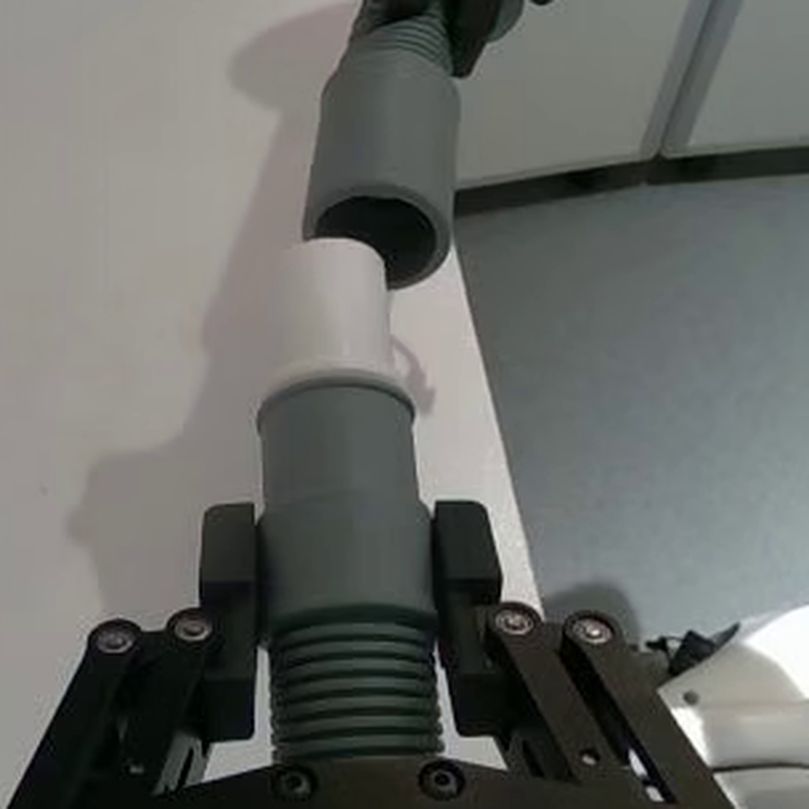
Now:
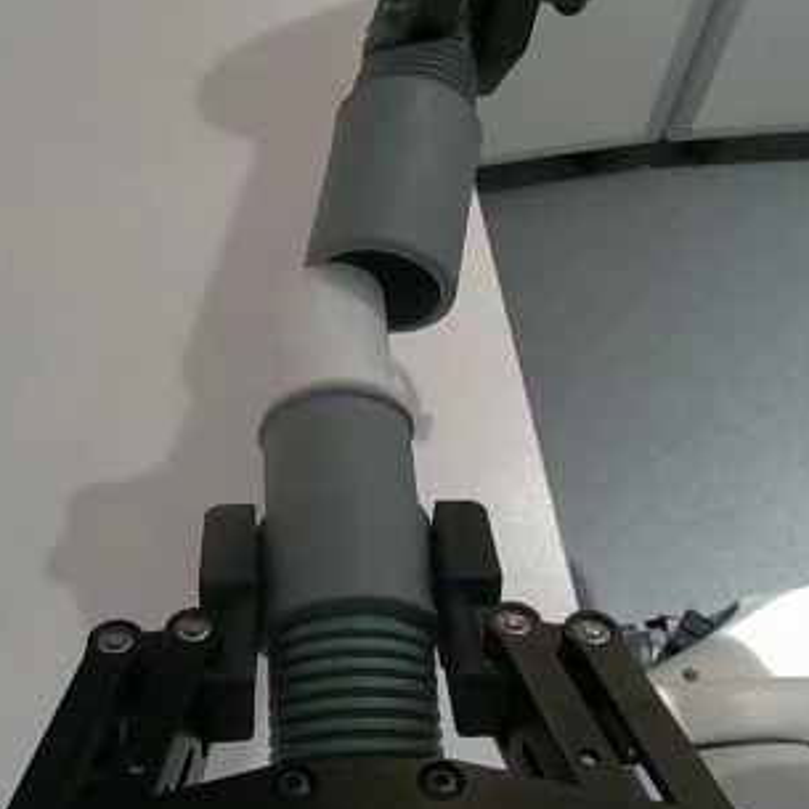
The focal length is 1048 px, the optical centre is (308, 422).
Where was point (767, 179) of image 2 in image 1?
[765, 193]
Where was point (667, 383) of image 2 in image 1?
[666, 400]
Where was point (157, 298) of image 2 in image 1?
[140, 336]
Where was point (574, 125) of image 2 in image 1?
[569, 145]
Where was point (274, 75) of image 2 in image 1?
[256, 110]
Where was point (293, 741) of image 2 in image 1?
on the gripper
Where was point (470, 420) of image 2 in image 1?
[451, 455]
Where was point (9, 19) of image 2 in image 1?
out of view
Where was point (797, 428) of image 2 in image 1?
[798, 444]
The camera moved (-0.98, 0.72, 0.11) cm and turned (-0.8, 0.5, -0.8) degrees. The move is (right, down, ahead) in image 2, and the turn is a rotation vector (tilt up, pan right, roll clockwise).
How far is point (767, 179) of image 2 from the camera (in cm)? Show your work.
Match in image 1: (765, 193)
Lens distortion: small
Corrected for the turn = (765, 193) rotated by (0.8, -0.5, 0.8) degrees = (759, 185)
Parallax in x = 759 − 767 = -8 px, too small to triangulate
Depth by eye ≈ 115.8 cm
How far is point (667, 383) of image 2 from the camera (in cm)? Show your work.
Match in image 1: (666, 400)
Lens distortion: small
Corrected for the turn = (666, 400) rotated by (0.8, -0.5, 0.8) degrees = (656, 390)
Parallax in x = 656 − 667 = -11 px
Pixels from centre = 656 − 308 = 348 px
Depth = (focal length × move right − pixels from centre × move ahead) / parallax = (1048 × (-0.98) − 348 × 0.11) / (-11) = (-1027.04 − 38.28) / (-11) = -1065.32 / (-11) = 96.8 cm
